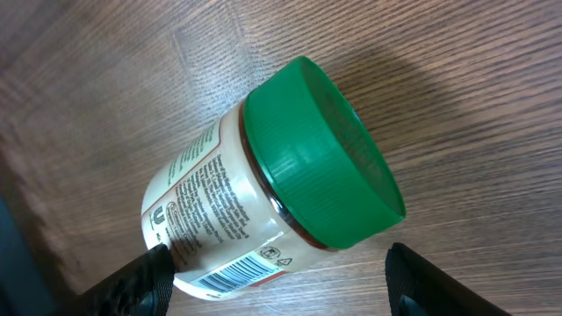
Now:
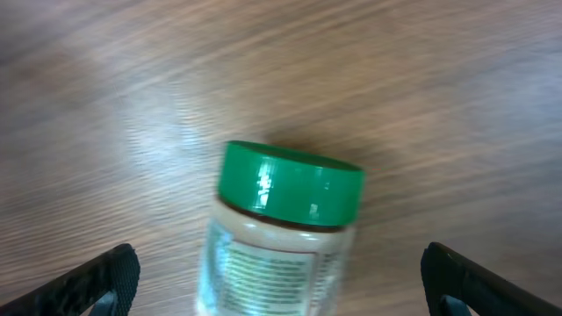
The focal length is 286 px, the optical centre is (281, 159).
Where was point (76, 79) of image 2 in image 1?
[132, 15]
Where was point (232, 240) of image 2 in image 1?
moved
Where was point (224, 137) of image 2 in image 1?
hidden
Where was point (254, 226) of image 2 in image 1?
moved
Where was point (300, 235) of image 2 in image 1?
moved
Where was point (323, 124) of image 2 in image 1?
[445, 29]
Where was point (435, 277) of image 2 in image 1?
on the gripper
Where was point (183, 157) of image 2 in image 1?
hidden
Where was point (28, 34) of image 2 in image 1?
out of view
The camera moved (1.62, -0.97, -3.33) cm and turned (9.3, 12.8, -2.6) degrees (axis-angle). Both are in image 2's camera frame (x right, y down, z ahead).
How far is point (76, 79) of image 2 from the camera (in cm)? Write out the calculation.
Match in image 1: (132, 15)
Lens distortion: small
Without the rotation = (132, 15) rotated by (-9.3, -12.8, 2.6) degrees = (61, 44)
Parallax in y = 44 − 79 = -35 px
Pixels from centre = 44 − 159 = -115 px
Depth = (focal length × move down − pixels from centre × move ahead) / parallax = (286 × (-0.97) − (-115) × (-3.33)) / (-35) = (-277.42 − 382.95) / (-35) = -660.37 / (-35) = 18.9 cm
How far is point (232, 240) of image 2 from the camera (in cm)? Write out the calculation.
Match in image 1: it moved, so can't triangulate
Depth ≈ 11.9 cm
